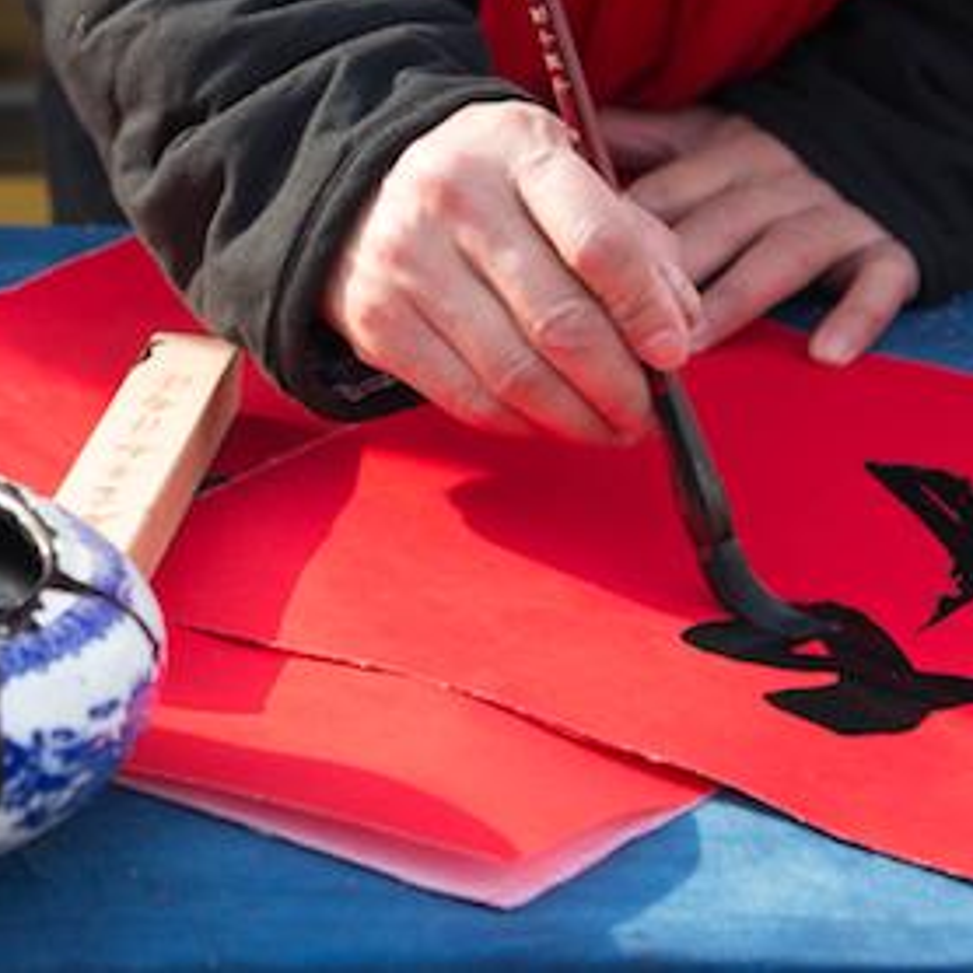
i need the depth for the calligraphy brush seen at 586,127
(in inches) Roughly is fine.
54 in
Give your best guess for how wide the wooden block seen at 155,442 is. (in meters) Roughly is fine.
0.03 m
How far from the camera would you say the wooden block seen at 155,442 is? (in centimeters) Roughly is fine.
134 cm
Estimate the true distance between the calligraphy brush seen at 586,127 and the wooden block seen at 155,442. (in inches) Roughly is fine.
6 in
